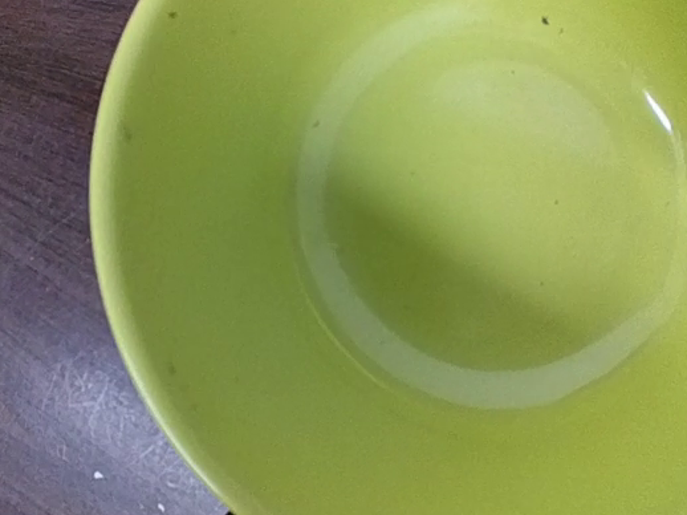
The spot at (x=142, y=224) is how far from the camera? In meters, please. A rough figure will do. Answer: Around 0.05 m.
The spot at (x=138, y=178) is how far from the camera? In meters, please. A rough figure will do. Answer: Around 0.05 m.
The spot at (x=444, y=368) is how far from the camera? In meters, please. A rough figure will do. Answer: Around 0.08 m.
